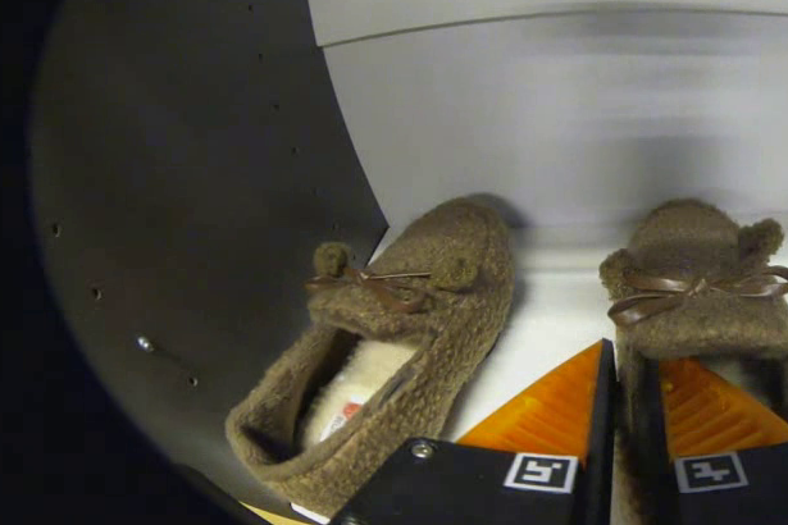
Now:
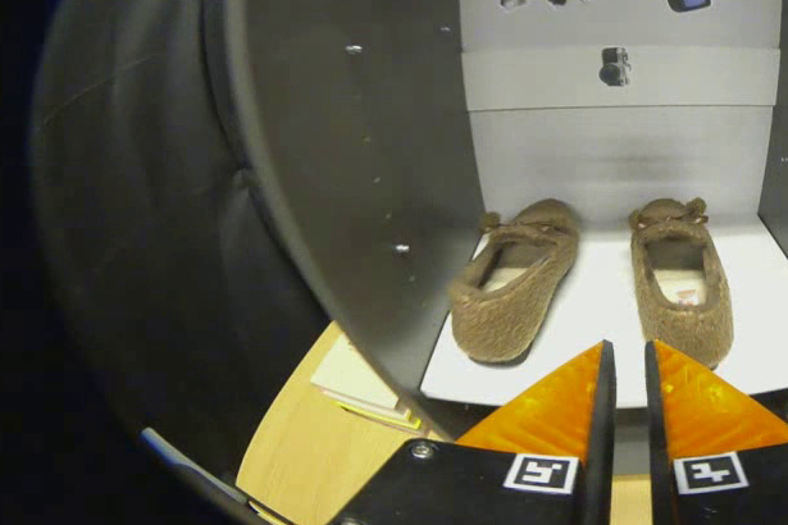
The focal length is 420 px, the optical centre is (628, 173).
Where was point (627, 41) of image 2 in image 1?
out of view
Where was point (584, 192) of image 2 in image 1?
[534, 174]
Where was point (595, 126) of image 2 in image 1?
[546, 51]
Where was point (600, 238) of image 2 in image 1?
[564, 264]
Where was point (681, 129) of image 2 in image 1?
[715, 59]
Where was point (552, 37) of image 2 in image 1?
out of view
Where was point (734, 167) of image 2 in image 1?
out of view
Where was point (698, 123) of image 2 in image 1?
[750, 47]
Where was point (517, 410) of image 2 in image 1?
on the gripper
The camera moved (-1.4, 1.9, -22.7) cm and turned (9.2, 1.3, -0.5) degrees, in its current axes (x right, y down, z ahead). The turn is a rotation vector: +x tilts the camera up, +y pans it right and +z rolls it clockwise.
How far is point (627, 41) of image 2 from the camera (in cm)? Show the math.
In image 1: out of view, so can't triangulate
Estimated depth ≈ 41.4 cm
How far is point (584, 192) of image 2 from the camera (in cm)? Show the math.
In image 1: (534, 174)
Lens distortion: small
With the camera's turn undone = (534, 174) rotated by (-9.2, -1.3, 0.5) degrees = (522, 241)
Shift in x = 522 - 584 = -62 px
Pixels from centre = 522 - 628 = -106 px
Depth = (focal length · move right - pixels from centre · move ahead) / shift = (420 · (-1.4) - (-106) · (-22.7)) / (-62) = (-588 - 2406.2) / (-62) = -2994.2 / (-62) = 48.3 cm
